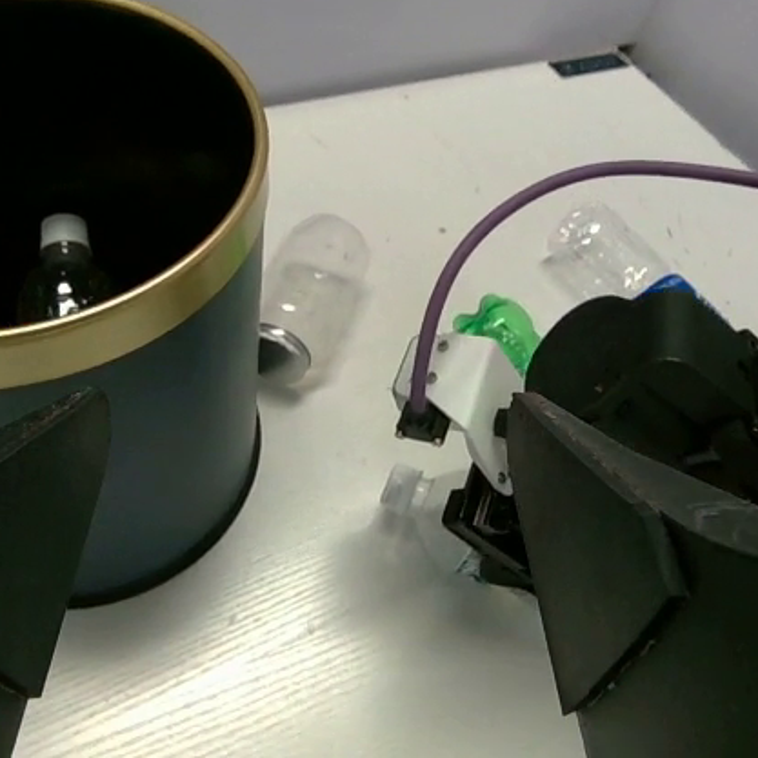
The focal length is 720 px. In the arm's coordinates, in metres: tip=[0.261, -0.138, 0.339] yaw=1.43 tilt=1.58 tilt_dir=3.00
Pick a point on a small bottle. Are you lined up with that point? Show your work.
Small bottle: pixel (57, 264)
Going straight down, the gripper lands at: (239, 727)
Offset right in the image ≈ -0.139 m
Offset up in the image ≈ 0.232 m
Image right, in the arm's axes = (cos(yaw), sin(yaw)) = (cos(1.43), sin(1.43)) = (0.140, 0.990)
Image up, in the arm's axes = (-sin(yaw), cos(yaw)) = (-0.990, 0.140)
Move = offset right × image right + offset up × image up = -0.139 × (0.140, 0.990) + 0.232 × (-0.990, 0.140) = (-0.249, -0.105) m
Target = tip + move = (0.261, -0.138) + (-0.249, -0.105) = (0.012, -0.243) m
Length of the move = √((-0.249)² + (-0.105)²) = 0.270 m
Lined up (within 0.02 m)? 0.270 ≥ 0.02, so no
